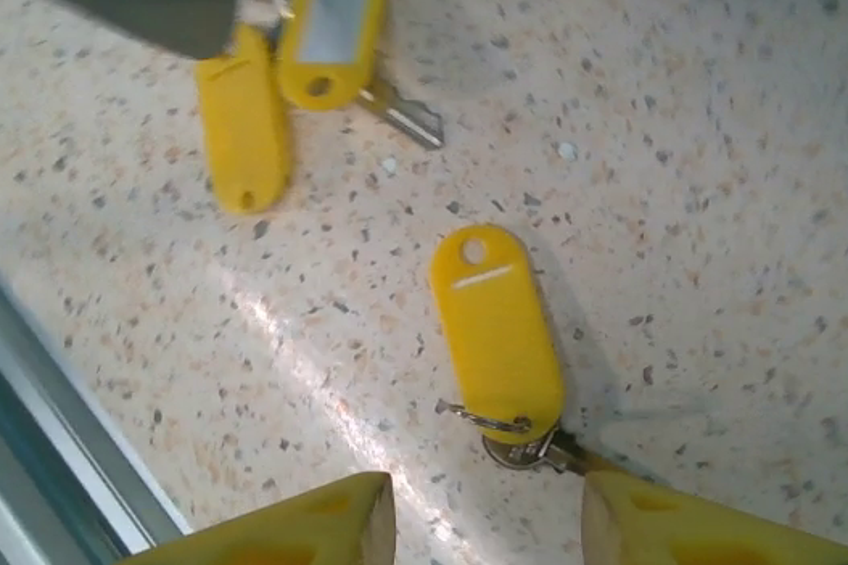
Checking alignment with the yellow-headed key @ x=242, y=103: does the arm go left or right?
Answer:
left
What's the fingertip-to-target distance if the target is the yellow key @ x=481, y=279 (cm)? Digits only.
Answer:
5.7
How much more must the gripper move forward for its fingers to be level with the yellow-headed key @ x=242, y=103 (cm)? Digits only.
Answer:
8.6
